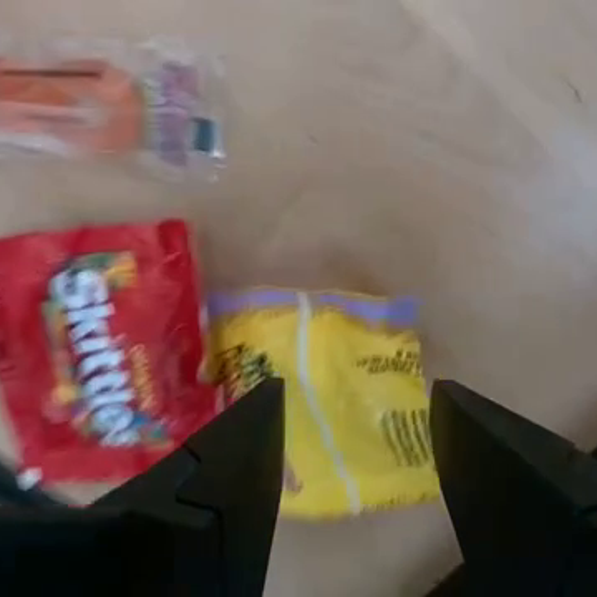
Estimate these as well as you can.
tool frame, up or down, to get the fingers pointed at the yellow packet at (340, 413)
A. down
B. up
A
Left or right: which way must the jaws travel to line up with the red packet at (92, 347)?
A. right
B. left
B
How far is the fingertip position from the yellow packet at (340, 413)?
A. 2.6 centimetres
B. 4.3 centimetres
B
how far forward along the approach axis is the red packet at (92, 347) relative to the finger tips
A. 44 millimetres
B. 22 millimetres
A
